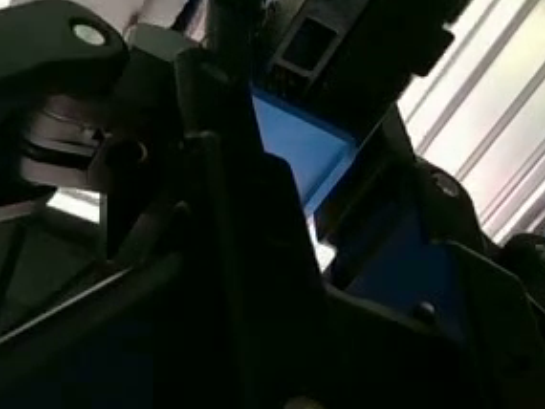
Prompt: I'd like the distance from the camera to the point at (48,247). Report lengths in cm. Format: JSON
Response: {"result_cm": 163.8}

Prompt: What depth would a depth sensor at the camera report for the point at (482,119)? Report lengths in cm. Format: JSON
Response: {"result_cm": 52.6}

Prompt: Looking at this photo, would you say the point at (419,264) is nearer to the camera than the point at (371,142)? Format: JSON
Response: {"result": true}

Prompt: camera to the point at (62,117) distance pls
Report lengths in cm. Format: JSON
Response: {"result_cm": 10.6}

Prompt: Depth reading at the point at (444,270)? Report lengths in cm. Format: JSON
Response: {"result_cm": 10.7}

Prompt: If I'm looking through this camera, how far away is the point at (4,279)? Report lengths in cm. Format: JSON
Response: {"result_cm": 159.8}

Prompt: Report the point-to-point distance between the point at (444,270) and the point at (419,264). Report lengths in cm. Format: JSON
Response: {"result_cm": 0.7}

